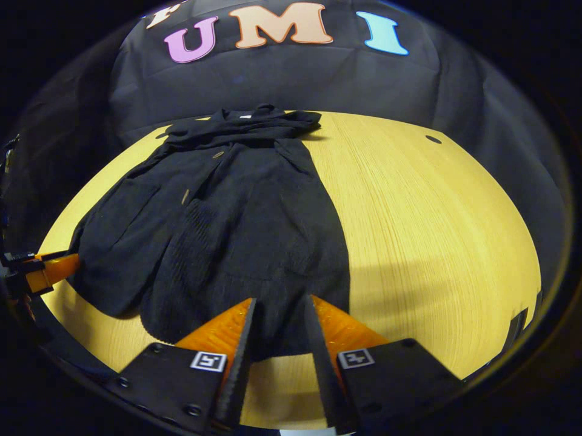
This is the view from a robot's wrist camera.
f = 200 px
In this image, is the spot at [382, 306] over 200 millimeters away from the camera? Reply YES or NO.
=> NO
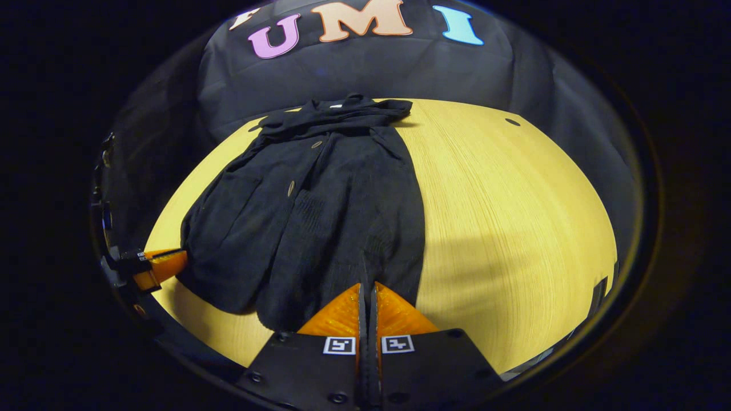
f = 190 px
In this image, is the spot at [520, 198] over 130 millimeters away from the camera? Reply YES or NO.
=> YES
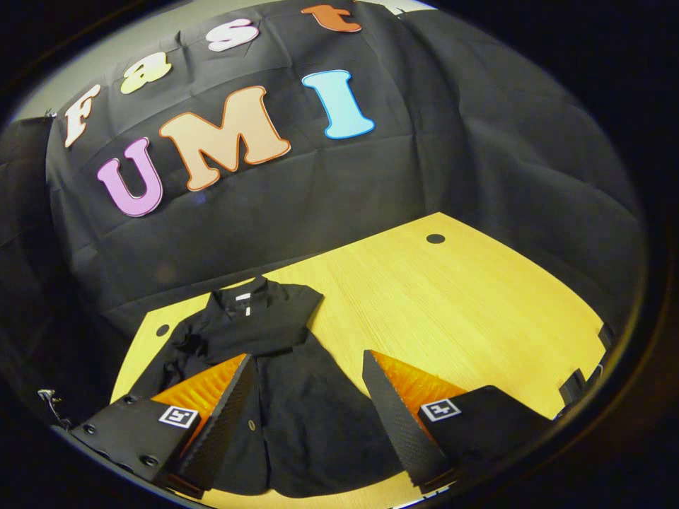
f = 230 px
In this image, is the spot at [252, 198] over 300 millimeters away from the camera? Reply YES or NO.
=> YES
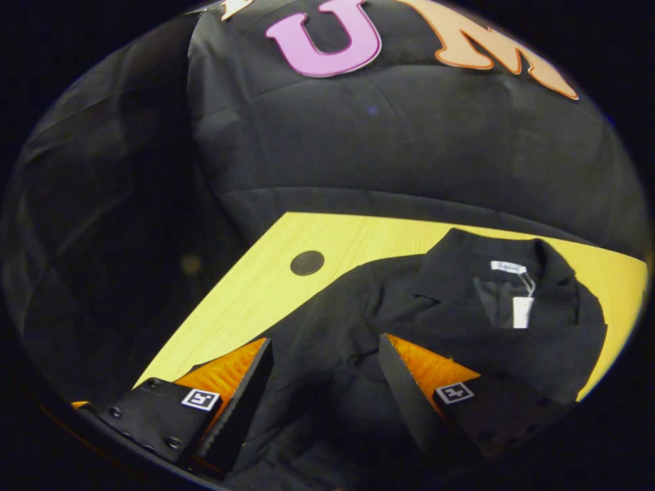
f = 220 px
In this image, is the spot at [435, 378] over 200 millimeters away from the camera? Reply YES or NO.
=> NO
